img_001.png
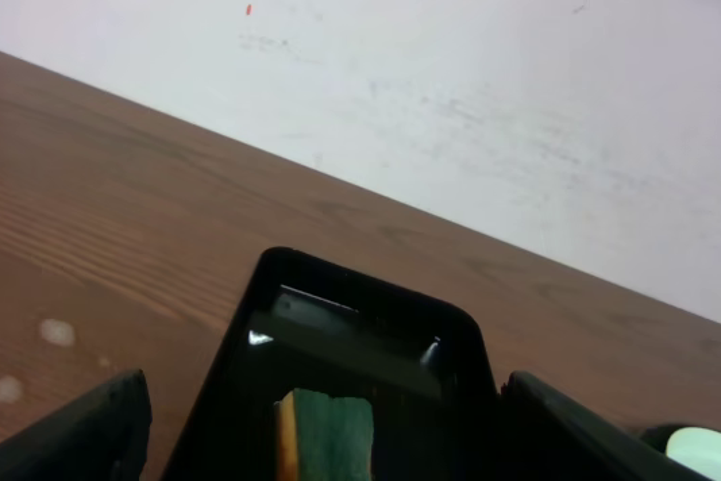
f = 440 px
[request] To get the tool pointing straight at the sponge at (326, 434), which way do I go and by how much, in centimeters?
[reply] 0.1 right / 13.1 down
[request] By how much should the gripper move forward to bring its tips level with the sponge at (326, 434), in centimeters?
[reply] 9.9
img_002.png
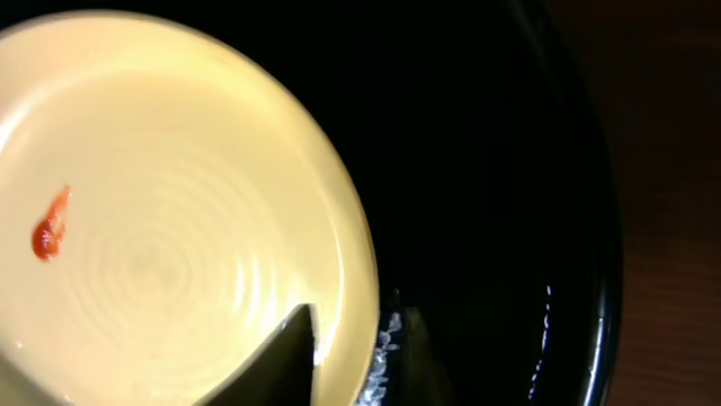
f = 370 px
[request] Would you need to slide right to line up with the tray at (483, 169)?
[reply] Yes
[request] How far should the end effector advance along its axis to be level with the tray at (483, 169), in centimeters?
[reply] 5.5
